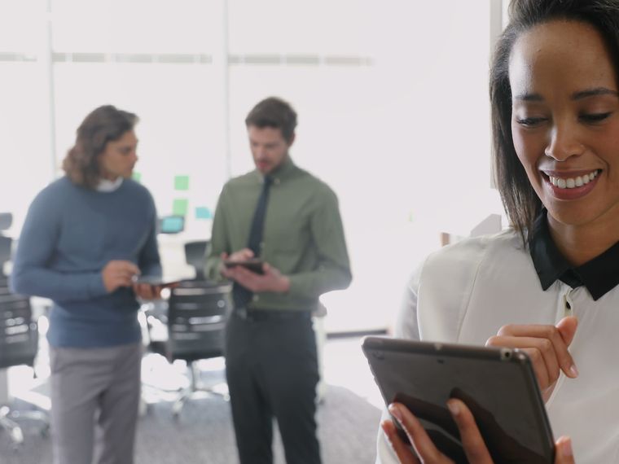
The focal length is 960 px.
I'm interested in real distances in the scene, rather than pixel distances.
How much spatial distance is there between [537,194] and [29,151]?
7.54 m

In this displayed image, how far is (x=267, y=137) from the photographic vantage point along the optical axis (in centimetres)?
372

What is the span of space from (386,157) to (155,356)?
9.53 ft

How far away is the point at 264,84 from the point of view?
894 centimetres

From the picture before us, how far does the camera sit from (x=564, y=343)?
1.07 meters

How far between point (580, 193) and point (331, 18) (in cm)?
803

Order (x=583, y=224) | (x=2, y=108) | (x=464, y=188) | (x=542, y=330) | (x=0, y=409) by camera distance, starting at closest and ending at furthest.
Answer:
(x=542, y=330), (x=583, y=224), (x=464, y=188), (x=0, y=409), (x=2, y=108)

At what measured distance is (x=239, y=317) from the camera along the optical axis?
3593 mm

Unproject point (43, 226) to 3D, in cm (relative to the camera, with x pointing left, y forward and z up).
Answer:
(97, 351, 2)

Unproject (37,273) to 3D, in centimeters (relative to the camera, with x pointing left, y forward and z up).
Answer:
(98, 350, -15)

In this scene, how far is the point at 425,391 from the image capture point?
1057mm

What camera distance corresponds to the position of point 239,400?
360 centimetres

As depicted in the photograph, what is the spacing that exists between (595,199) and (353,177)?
7.72 meters

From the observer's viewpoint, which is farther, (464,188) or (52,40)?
(52,40)

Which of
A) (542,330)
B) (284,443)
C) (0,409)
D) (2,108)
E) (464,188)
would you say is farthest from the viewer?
(2,108)

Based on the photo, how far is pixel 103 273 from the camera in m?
3.46

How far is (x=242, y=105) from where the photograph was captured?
8831 millimetres

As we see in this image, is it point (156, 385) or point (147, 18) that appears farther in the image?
point (147, 18)

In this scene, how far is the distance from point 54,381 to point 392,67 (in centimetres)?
622

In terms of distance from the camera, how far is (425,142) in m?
8.99

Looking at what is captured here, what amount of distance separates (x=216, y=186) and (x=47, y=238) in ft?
16.9

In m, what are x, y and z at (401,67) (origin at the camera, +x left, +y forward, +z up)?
(-0.88, 9.12, 1.58)

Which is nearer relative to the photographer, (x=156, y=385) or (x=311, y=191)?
(x=311, y=191)
